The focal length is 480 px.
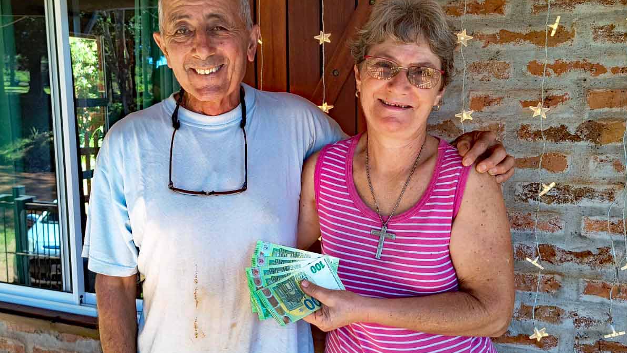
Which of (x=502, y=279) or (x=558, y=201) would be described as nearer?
(x=502, y=279)

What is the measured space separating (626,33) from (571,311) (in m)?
1.14

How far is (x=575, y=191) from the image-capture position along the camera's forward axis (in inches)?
78.1

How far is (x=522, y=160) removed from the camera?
6.66 feet

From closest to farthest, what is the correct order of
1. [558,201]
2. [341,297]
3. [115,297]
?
[341,297]
[115,297]
[558,201]

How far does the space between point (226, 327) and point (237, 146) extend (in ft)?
1.92

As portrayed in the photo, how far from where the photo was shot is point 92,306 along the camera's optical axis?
3.17 metres

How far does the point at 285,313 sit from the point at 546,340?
1321 millimetres

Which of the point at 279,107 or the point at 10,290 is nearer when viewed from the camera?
the point at 279,107

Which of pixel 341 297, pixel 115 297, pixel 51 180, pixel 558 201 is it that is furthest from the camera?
pixel 51 180

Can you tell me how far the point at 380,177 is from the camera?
158 centimetres

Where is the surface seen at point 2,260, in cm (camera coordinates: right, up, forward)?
(-223, -60, 346)

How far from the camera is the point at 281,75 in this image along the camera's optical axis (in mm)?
2316

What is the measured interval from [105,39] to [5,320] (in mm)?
1970

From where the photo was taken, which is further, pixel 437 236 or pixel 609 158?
pixel 609 158

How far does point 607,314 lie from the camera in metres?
2.01

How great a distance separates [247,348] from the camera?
1568 millimetres

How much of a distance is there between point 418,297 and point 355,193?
373mm

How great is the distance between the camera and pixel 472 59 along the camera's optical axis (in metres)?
2.05

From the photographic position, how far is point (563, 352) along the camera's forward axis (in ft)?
6.85

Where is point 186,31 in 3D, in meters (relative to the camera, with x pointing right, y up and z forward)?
(-0.43, 0.49, 1.59)

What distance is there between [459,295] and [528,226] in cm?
80

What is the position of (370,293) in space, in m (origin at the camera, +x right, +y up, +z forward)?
(0.18, -0.36, 1.50)
